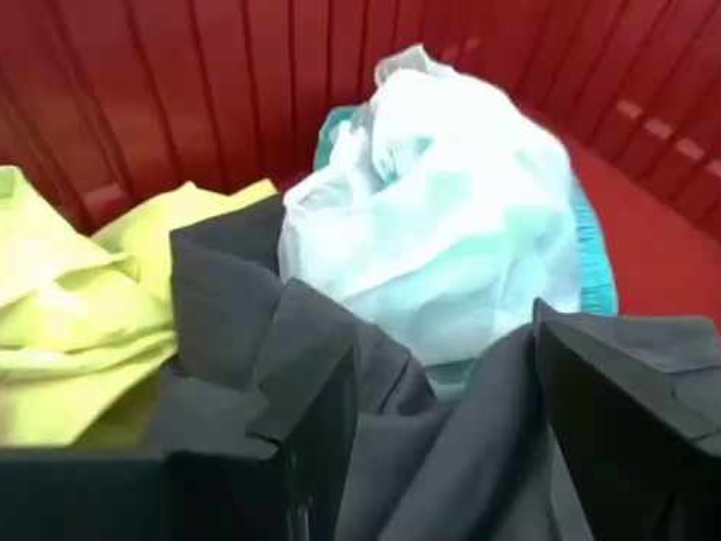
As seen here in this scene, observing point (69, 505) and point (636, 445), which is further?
point (636, 445)

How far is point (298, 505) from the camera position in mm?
64

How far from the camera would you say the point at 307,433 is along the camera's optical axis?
2.64 inches

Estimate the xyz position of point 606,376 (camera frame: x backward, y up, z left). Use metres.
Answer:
(-0.073, -0.017, -0.039)

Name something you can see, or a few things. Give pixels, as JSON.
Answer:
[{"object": "grey garment", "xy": [416, 436]}, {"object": "pale turquoise garment", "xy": [445, 226]}]

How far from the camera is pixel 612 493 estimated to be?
7.3 centimetres

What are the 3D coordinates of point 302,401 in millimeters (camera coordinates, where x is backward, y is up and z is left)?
(-69, -18, 8)

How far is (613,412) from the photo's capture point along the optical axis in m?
0.071

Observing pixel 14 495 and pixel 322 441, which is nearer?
pixel 14 495

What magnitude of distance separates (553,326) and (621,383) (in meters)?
0.027

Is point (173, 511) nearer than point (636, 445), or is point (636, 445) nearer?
point (173, 511)

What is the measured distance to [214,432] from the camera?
0.062 m

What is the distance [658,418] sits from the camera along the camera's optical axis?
6.1 cm

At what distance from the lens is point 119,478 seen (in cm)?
3.5

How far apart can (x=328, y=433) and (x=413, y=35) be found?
0.337m

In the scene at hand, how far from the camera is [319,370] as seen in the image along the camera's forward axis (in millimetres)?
80

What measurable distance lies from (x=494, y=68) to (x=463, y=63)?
42 mm
